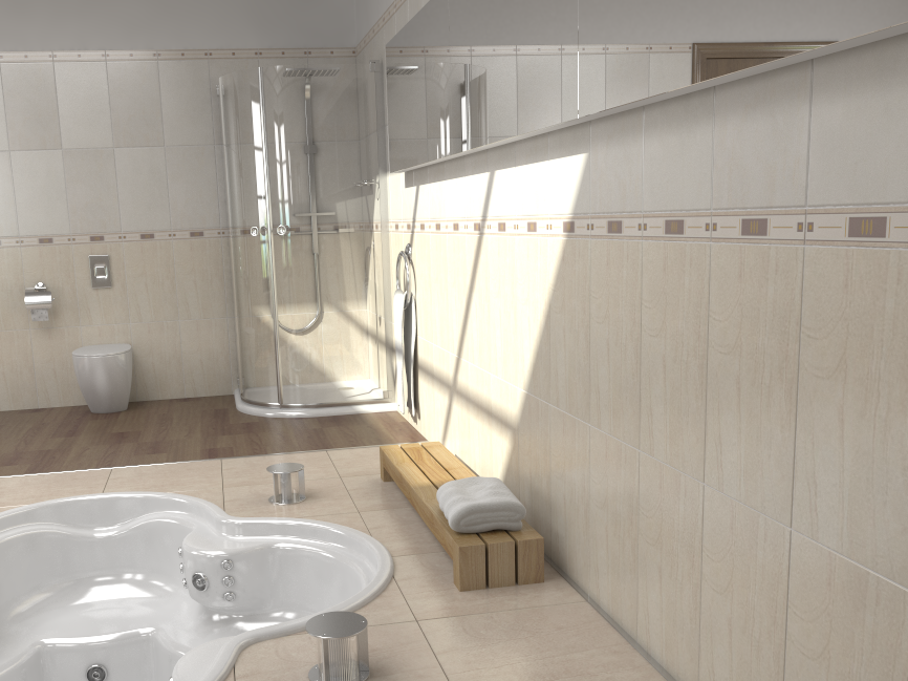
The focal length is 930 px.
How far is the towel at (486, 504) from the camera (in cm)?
294.3
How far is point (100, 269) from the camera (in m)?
5.764
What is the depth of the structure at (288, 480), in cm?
369.8
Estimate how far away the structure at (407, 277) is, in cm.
469.5
